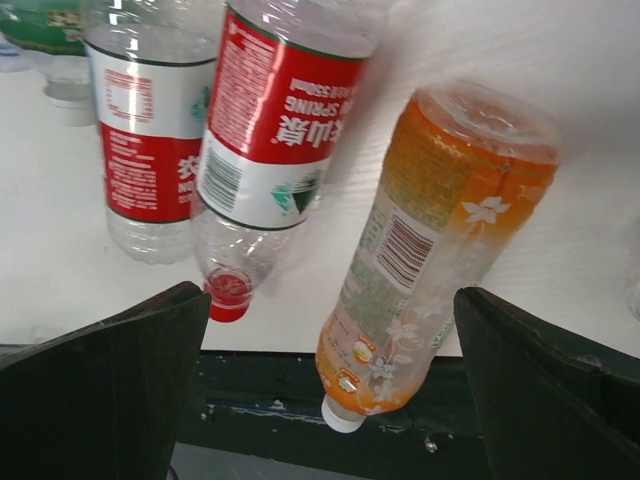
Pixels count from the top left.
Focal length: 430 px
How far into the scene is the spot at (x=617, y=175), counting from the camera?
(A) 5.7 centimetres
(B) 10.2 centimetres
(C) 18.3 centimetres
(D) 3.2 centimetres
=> C
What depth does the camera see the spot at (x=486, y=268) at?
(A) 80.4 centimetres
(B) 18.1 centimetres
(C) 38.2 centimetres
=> B
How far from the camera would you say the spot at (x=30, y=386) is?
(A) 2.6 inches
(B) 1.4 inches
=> A
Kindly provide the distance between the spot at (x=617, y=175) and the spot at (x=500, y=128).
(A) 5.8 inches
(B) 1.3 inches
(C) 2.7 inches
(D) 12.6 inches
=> C
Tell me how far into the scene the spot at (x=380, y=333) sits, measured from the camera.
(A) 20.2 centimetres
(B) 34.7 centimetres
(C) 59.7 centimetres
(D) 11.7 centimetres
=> A
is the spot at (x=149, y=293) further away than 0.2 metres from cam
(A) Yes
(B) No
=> A
